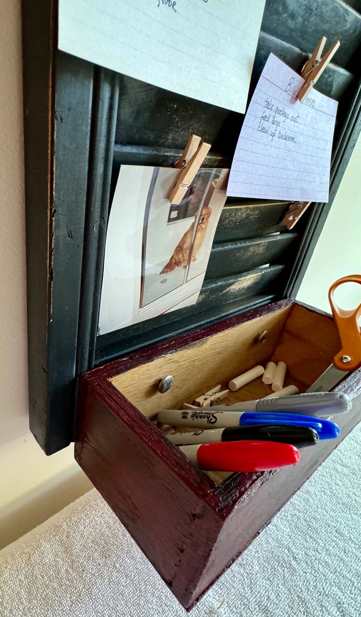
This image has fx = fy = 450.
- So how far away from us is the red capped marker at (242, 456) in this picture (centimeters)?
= 30.0
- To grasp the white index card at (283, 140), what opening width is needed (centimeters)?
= 8.5
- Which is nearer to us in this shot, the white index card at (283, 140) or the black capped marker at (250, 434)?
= black capped marker
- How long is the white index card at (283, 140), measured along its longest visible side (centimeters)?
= 11.9
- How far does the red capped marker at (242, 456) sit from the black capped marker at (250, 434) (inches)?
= 1.1
